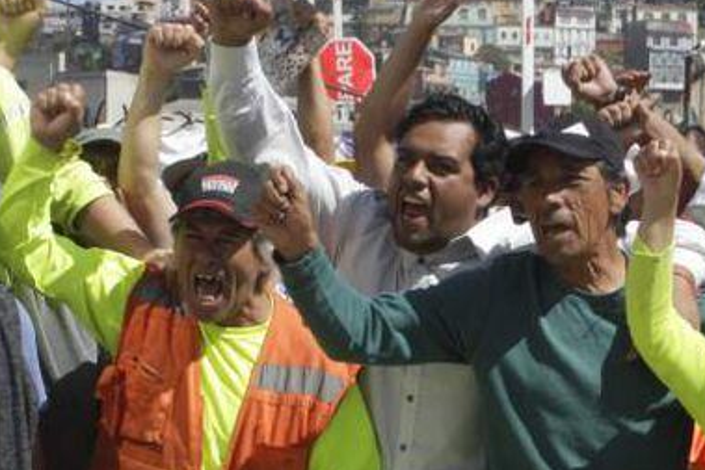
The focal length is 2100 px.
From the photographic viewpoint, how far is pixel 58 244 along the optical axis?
17.5 feet

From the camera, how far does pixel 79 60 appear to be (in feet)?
112

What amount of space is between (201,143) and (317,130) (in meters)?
2.01

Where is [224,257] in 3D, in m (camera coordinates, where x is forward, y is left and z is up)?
(4.96, 0.30, -0.05)

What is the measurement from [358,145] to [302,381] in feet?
4.14

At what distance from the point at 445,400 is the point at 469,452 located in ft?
0.46

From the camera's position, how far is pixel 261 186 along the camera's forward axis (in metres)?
4.82

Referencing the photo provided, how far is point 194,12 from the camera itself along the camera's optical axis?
5.63 meters

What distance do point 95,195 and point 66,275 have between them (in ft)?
1.37

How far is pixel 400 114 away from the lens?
19.8ft

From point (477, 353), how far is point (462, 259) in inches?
17.2

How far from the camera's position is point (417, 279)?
5262 millimetres

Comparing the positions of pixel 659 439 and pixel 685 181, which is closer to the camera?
pixel 659 439

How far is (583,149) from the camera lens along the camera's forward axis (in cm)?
477

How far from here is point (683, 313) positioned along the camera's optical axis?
15.9ft

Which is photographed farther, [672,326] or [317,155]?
[317,155]

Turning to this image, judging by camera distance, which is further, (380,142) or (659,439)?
(380,142)

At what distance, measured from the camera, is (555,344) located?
481 centimetres

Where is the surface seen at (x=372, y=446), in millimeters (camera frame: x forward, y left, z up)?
(4998, -48, -504)

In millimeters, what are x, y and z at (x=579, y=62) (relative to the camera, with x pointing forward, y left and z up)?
(5652, -608, 464)

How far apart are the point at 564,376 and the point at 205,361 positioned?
0.86 meters
